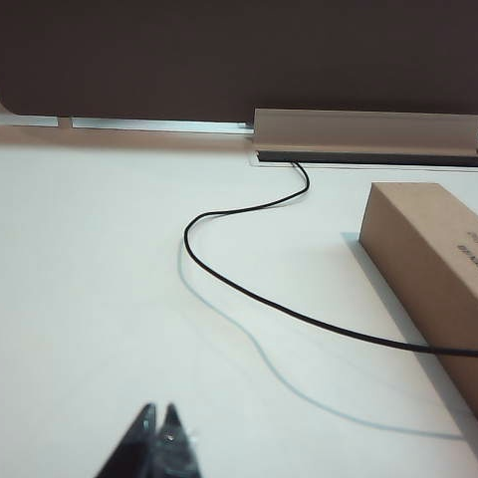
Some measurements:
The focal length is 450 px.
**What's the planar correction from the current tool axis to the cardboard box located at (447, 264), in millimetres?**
It's 176 millimetres right and 89 millimetres down in the gripper's frame.

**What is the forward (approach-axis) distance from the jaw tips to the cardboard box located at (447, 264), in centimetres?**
20.6 centimetres from the fingertips.

